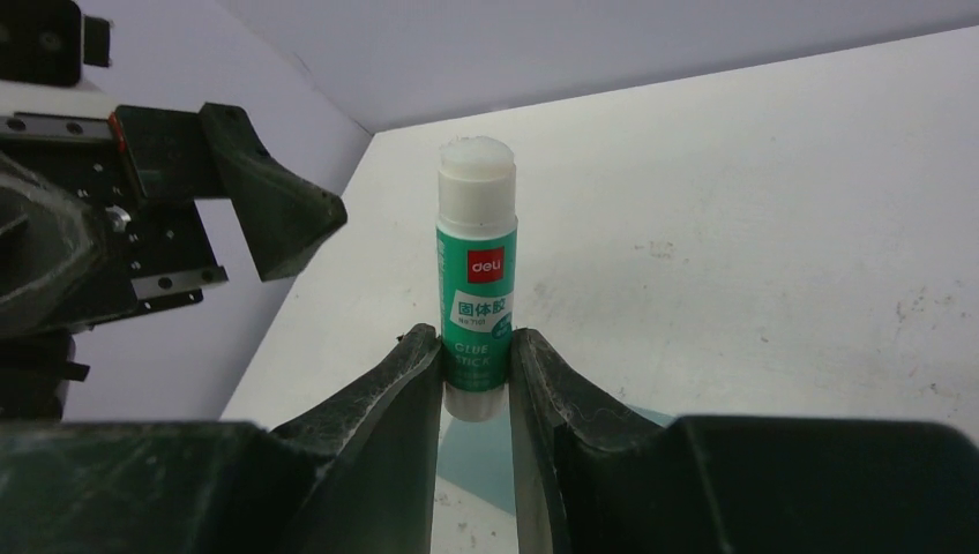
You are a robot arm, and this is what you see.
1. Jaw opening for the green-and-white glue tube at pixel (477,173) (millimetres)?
Best guess: 18 mm.
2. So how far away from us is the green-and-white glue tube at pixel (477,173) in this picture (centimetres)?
It's about 10.6 cm away.
